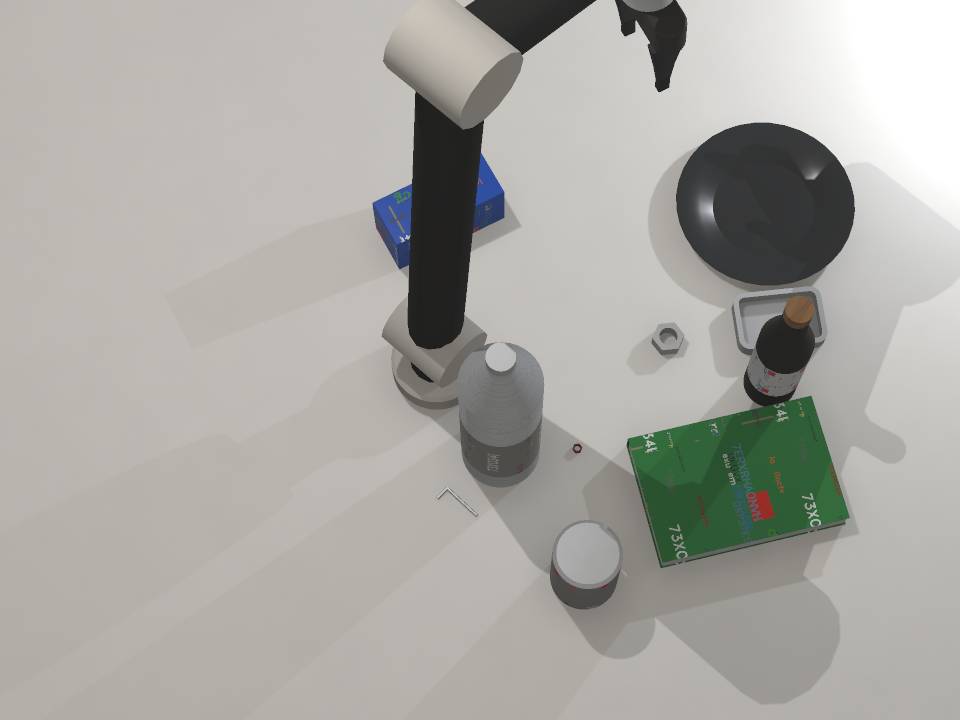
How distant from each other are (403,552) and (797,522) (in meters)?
0.434

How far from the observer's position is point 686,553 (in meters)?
2.073

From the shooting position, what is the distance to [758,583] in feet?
6.854

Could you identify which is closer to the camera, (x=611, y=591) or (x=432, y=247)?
(x=432, y=247)

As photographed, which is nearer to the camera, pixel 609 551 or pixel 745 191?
pixel 609 551

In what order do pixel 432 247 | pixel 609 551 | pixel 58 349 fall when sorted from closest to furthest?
pixel 432 247 < pixel 609 551 < pixel 58 349

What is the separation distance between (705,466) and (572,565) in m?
0.217

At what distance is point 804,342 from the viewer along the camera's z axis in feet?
6.572

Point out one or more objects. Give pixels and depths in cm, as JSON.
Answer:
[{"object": "can", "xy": [585, 564], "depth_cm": 198.6}]

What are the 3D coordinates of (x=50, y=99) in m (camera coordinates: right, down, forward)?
(-0.518, -0.314, 2.296)

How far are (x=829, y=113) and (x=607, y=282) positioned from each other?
347 mm

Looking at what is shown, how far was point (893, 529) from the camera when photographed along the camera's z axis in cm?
210.8

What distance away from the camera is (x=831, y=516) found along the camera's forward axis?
2085mm

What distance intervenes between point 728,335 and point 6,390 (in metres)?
0.828

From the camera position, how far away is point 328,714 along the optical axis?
2.046 m

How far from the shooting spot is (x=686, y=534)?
6.825ft

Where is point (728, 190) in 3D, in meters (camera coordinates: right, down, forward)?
(0.293, -0.200, 2.243)

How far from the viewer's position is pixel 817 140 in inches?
88.44
